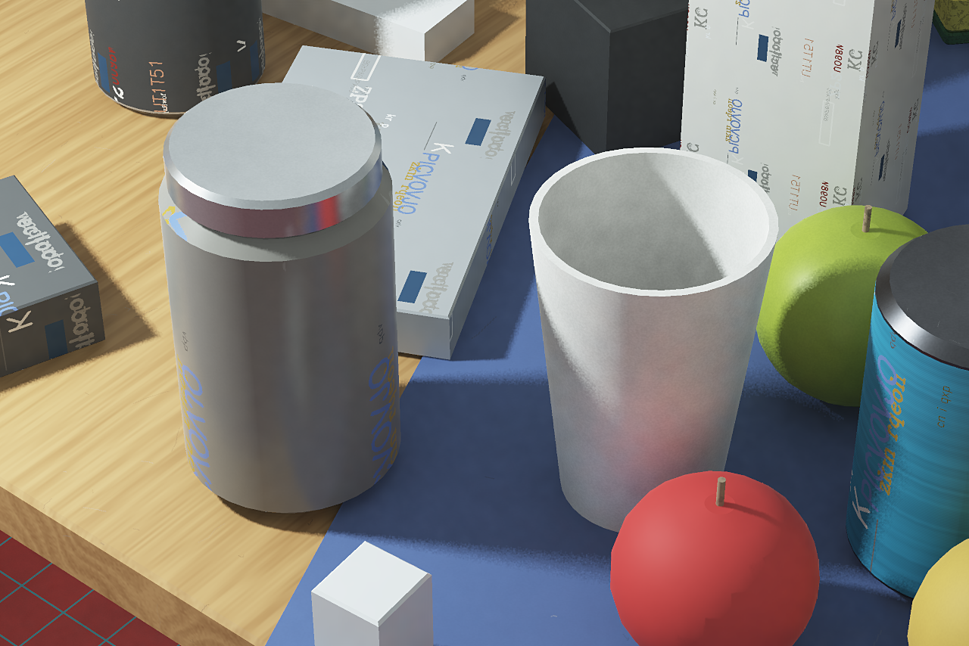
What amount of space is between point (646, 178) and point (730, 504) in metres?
0.123

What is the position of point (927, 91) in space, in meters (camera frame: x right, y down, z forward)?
(0.190, -0.099, 1.036)

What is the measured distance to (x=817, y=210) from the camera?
2.945 feet

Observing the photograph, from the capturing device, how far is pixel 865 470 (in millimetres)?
788

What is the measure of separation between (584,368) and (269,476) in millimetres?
117

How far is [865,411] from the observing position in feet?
2.559

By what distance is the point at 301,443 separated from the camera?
0.807 meters

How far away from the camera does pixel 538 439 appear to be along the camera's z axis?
86.4 centimetres

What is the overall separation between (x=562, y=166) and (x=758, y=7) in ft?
0.518

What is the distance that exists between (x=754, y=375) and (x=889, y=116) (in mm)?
109

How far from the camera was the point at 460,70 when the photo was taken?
3.321 feet

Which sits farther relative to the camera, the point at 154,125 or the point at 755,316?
the point at 154,125

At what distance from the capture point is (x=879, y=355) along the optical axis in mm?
759

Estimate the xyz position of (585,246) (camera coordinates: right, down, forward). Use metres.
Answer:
(0.034, -0.026, 0.817)

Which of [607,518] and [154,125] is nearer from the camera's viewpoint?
[607,518]

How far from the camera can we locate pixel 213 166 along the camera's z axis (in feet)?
2.506

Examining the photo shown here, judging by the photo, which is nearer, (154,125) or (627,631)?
(627,631)
